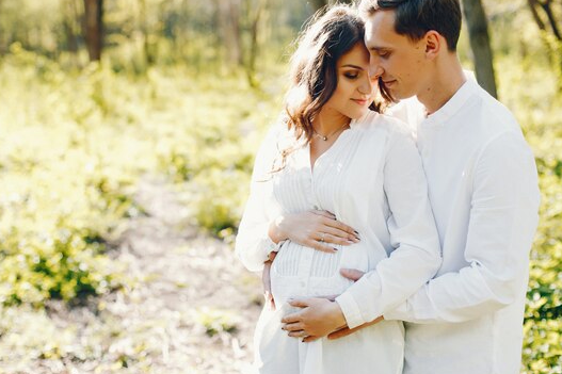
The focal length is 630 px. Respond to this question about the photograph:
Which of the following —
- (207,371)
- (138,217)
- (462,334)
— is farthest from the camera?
(138,217)

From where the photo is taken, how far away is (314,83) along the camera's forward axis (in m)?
2.25

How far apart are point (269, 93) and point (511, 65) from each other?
23.6ft

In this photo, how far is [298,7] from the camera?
56314 mm

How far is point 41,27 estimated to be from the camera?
3724 cm

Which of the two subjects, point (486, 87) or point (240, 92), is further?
point (240, 92)

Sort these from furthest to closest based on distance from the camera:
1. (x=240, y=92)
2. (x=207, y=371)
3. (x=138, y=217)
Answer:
(x=240, y=92) → (x=138, y=217) → (x=207, y=371)

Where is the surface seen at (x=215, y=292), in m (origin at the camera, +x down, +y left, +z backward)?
(0.94, 0.58, -5.62)

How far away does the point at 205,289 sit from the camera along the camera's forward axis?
569cm

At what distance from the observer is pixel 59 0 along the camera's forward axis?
31382 mm

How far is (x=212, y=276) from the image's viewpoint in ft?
19.5

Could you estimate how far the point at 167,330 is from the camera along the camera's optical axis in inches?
192

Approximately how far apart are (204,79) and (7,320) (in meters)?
17.0

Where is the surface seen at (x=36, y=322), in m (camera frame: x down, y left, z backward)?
(1.02, 1.84, -4.73)

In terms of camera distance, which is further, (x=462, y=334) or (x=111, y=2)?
(x=111, y=2)

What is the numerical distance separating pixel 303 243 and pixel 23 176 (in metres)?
6.31

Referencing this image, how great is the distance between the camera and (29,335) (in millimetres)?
4522

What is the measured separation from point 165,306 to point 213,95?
41.5 ft

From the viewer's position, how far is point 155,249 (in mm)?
6539

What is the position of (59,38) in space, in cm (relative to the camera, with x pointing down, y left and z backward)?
(-949, 1420, -4027)

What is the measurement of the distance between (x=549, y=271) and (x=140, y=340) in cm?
304

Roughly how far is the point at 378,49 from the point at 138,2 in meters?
24.5

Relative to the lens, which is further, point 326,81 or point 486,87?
point 486,87
